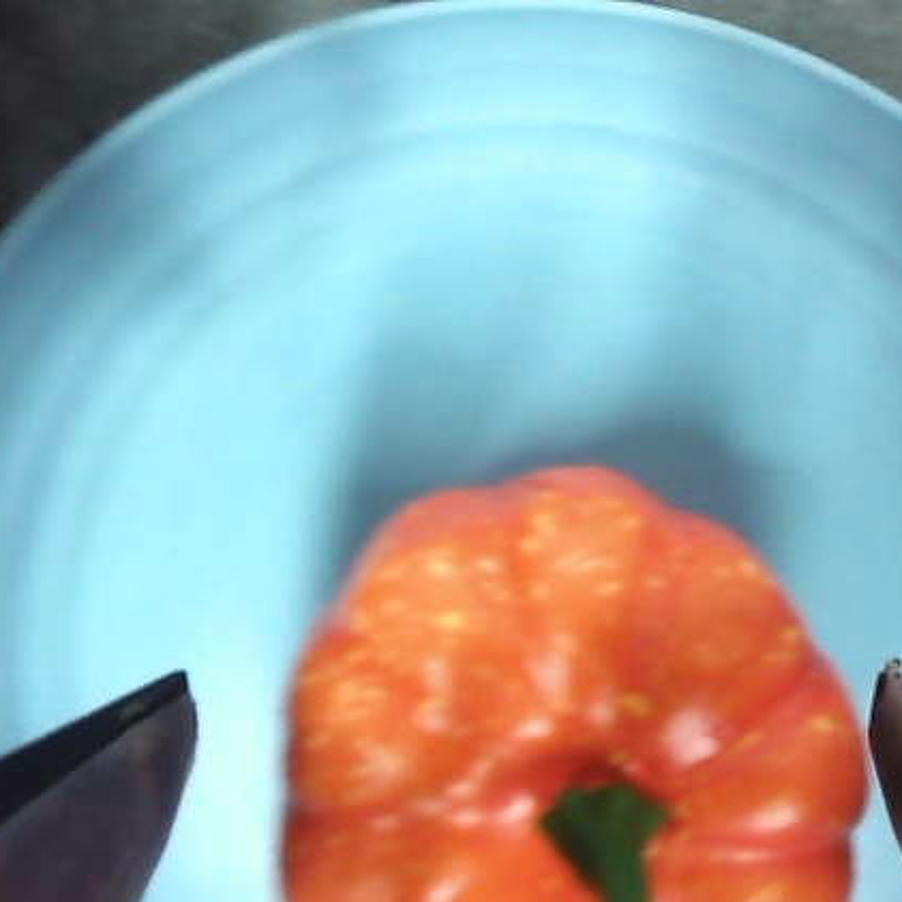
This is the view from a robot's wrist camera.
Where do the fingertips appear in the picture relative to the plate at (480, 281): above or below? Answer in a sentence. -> In the picture, the fingertips are below the plate at (480, 281).
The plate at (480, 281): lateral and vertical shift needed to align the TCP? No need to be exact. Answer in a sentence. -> To aim the arm at the plate, jog it 1 cm to the left and 5 cm up.
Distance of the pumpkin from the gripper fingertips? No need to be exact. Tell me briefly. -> Straight-line range from the fingertips to the pumpkin: 3 cm.
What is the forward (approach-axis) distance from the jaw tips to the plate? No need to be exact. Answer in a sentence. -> The remaining forward travel before the fingers are even with the plate is 5 cm.
